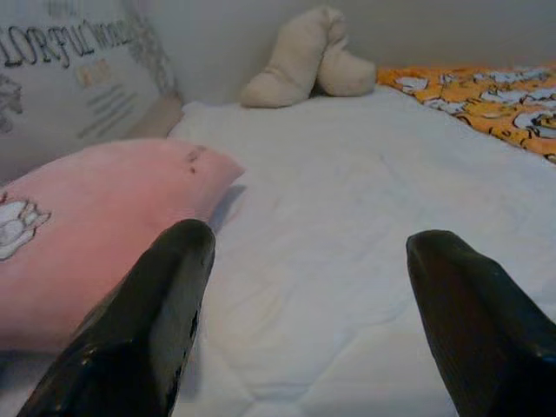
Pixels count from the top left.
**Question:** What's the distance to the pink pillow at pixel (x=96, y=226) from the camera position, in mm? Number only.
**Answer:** 322

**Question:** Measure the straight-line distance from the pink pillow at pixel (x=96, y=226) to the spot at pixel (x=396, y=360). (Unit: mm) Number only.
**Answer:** 298

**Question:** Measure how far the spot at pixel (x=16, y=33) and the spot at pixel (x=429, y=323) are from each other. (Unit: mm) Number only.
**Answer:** 710

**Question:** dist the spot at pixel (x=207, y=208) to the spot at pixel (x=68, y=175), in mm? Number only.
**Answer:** 159

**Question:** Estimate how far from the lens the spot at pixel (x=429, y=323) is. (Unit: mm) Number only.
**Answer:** 91

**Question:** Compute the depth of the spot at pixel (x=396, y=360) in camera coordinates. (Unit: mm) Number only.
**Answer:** 318

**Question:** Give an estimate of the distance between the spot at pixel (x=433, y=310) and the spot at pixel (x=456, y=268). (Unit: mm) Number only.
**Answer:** 16

